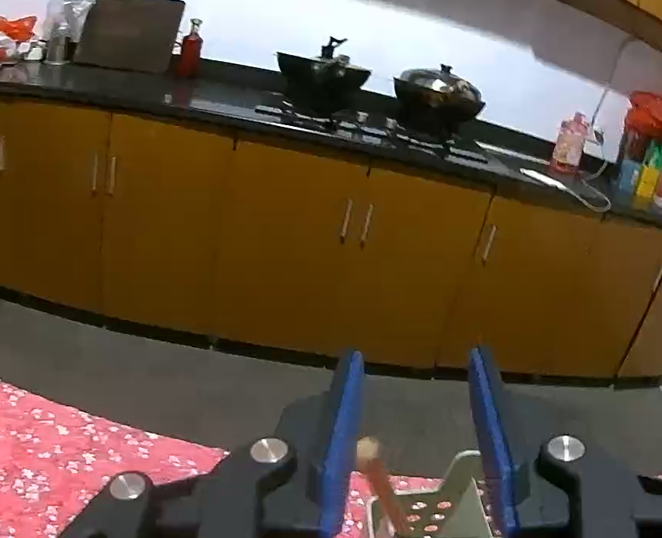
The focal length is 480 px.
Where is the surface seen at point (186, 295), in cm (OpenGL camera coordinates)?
(-45.0, -8.4, -142.5)

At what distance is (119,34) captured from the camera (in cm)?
152.9

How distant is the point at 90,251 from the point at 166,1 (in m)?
0.954

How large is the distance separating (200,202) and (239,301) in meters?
0.324

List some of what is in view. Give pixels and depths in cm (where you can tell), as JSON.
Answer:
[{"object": "orange cabinets", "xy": [295, 243], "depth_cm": 136.4}, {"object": "wooden chopstick", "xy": [378, 478]}]

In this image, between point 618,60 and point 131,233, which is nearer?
point 131,233

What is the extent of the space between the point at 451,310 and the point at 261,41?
3.906ft

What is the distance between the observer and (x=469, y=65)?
1678mm

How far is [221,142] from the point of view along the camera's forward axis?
48.58 inches

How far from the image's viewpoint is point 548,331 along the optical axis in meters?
1.534

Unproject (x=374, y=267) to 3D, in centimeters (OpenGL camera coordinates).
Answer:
(12.8, 0.4, -140.4)

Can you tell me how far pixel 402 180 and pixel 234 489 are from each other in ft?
4.165

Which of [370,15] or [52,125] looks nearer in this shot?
[52,125]

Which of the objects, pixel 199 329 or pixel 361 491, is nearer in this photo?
pixel 361 491

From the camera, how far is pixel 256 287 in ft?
4.665

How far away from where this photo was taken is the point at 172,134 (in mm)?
1216

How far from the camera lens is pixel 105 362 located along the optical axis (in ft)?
4.380

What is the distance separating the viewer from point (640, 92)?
1.685m
